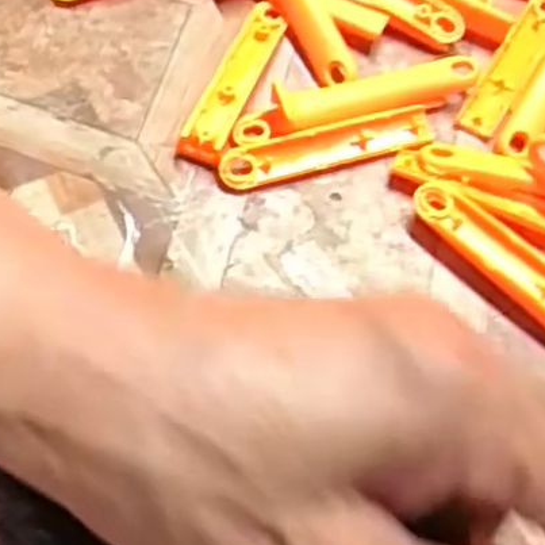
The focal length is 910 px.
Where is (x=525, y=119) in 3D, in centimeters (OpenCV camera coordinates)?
(9.1, -5.5, 32.0)

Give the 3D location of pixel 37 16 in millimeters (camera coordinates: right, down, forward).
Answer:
(-88, -95, 335)

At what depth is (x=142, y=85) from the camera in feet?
1.065

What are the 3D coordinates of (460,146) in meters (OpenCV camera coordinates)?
(0.066, -0.044, 0.314)

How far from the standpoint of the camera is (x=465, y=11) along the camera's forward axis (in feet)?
1.097

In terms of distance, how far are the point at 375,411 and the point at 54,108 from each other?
0.193m

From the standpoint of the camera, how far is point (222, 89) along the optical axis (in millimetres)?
316

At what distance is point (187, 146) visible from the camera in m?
0.306

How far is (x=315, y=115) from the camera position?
1.027ft

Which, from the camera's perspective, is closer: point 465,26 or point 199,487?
point 199,487

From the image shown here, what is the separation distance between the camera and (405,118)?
316 mm

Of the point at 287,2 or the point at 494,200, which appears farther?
the point at 287,2

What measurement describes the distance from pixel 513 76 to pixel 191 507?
0.225 m

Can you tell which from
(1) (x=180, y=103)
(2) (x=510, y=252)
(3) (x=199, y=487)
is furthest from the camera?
(1) (x=180, y=103)

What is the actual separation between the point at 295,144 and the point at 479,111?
70 mm

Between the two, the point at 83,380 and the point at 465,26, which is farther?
the point at 465,26

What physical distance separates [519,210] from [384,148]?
0.051m

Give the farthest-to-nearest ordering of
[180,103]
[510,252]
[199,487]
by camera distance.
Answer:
[180,103]
[510,252]
[199,487]

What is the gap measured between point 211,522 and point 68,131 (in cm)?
18.3

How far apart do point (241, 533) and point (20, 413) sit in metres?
0.046

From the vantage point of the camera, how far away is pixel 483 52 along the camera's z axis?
0.335m

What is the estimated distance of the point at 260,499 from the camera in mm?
167

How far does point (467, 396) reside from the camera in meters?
0.174
